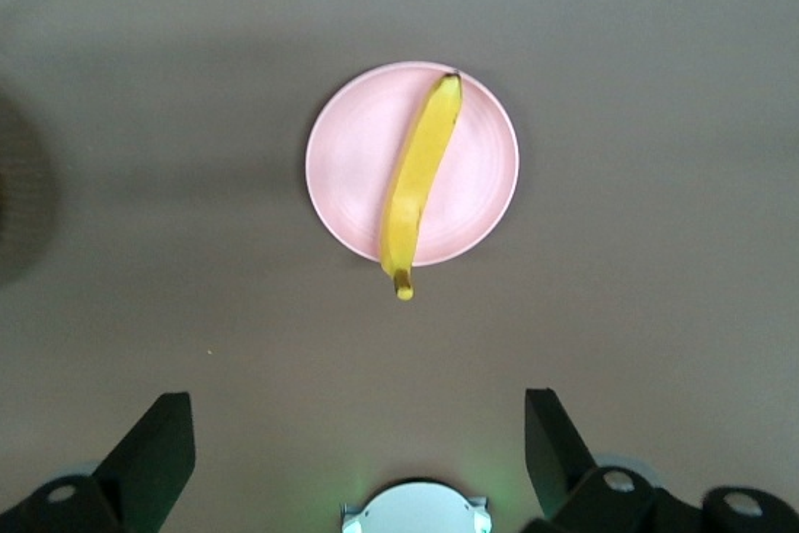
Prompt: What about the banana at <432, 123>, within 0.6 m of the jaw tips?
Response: yes

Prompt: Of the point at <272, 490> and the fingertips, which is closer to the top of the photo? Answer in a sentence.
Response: The fingertips are closer to the top edge than the point at <272, 490>.

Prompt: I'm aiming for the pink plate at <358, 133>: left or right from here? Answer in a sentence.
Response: In this image, the pink plate at <358, 133> sits on the gripper's left.

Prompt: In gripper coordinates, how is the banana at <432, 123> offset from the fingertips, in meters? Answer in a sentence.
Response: Using the gripper's own axes, the move from the fingertips to the banana at <432, 123> is 0.046 m right, 0.083 m up and 0.340 m forward.

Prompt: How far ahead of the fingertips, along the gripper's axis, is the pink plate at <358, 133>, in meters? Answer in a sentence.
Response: The along-axis distance from the fingertips to the pink plate at <358, 133> works out to 0.371 m.

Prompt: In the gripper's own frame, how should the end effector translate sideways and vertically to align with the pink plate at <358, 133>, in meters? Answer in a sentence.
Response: To center the pink plate at <358, 133> on the tool axis, the gripper moves 0.021 m left and 0.074 m up.

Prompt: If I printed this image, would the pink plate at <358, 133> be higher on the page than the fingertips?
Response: Yes.

